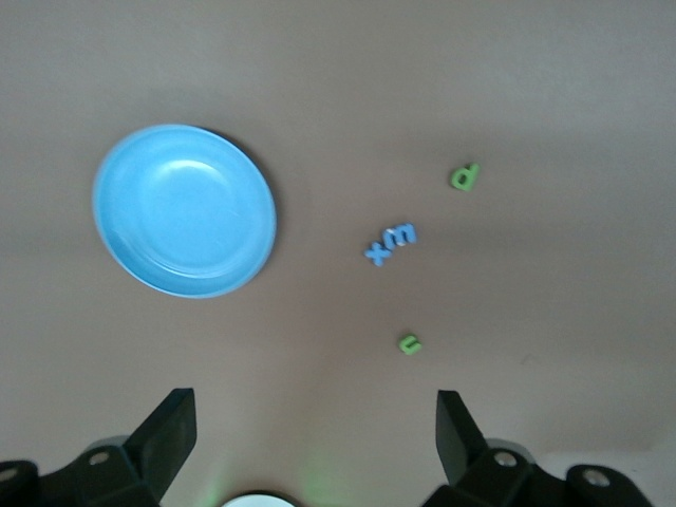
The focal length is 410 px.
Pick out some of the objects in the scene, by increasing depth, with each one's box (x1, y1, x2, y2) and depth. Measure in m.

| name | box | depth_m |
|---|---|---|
| blue plate | [93, 125, 276, 298] | 0.476 |
| small green letter | [450, 164, 480, 191] | 0.479 |
| blue letter m | [382, 223, 417, 250] | 0.497 |
| blue plus sign | [363, 242, 392, 267] | 0.504 |
| small green letter | [399, 334, 422, 355] | 0.556 |

